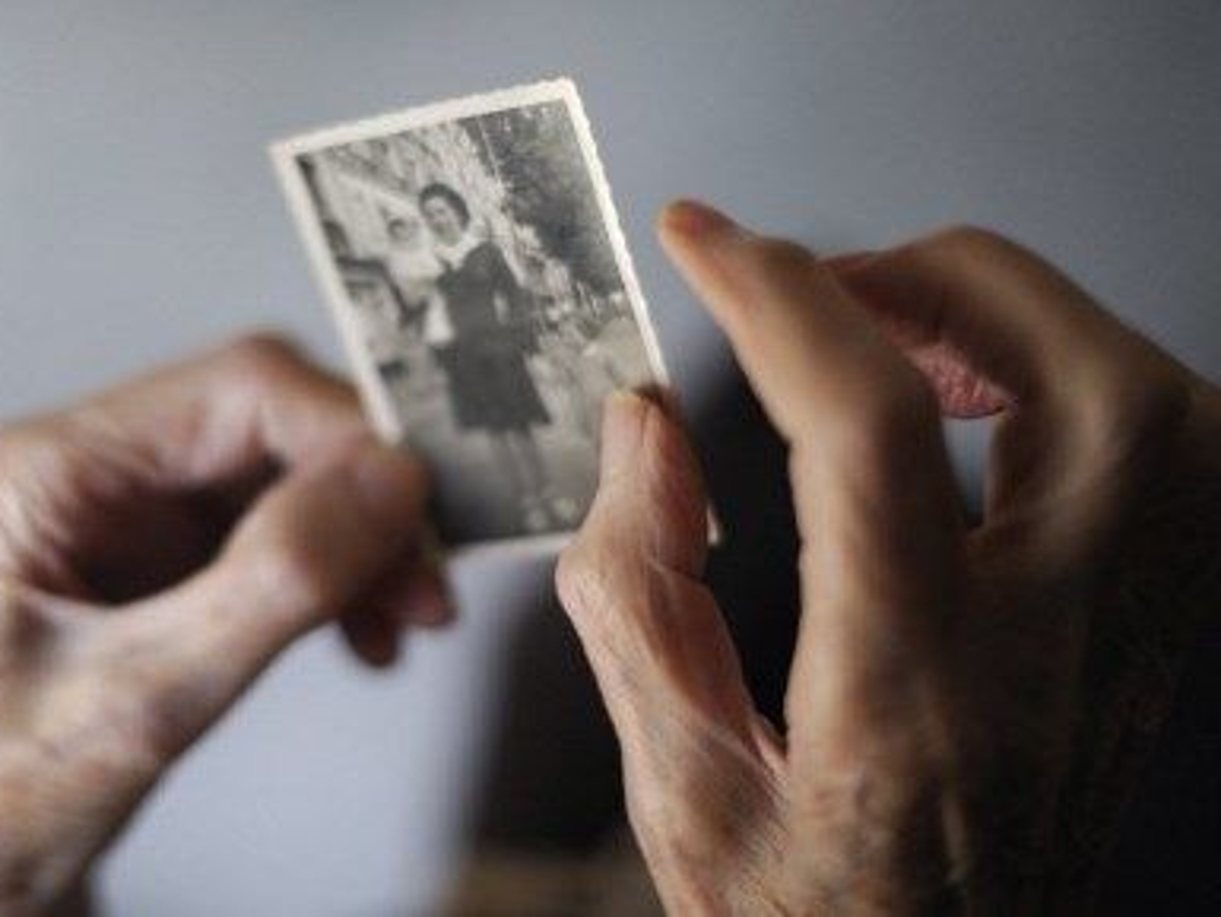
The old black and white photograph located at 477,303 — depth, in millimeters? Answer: Roughly 393 millimeters
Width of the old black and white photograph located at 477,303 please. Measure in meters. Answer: Roughly 0.05 meters
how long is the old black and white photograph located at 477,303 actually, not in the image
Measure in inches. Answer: Roughly 3 inches
